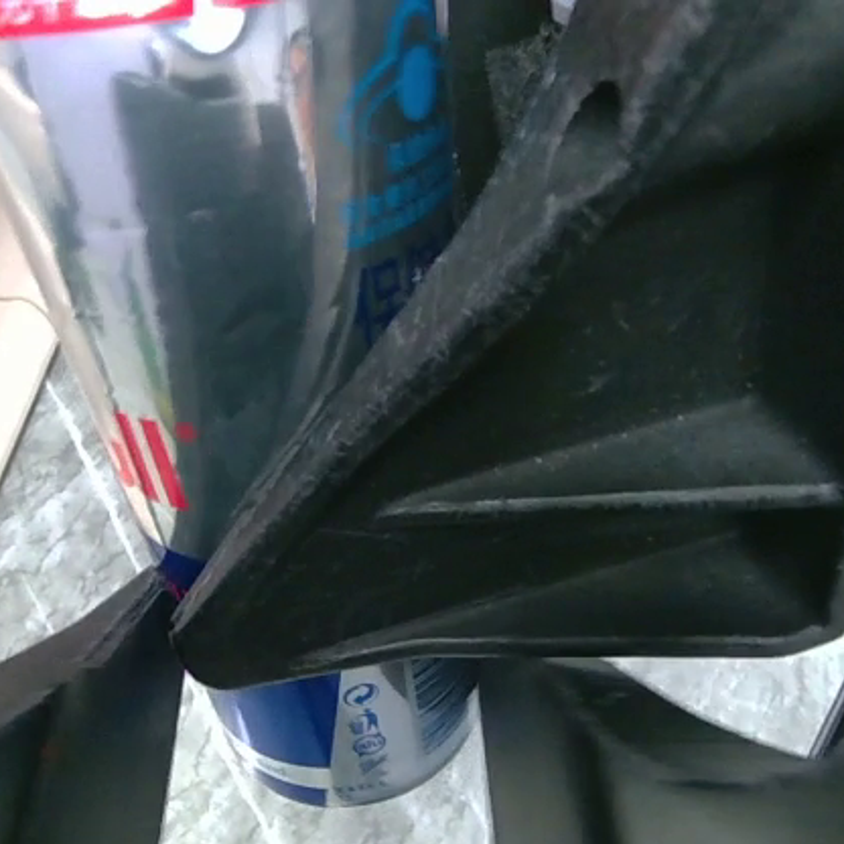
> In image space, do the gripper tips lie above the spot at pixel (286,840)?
Yes
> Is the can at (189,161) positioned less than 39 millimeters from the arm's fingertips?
No
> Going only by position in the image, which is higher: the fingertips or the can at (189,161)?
The can at (189,161)
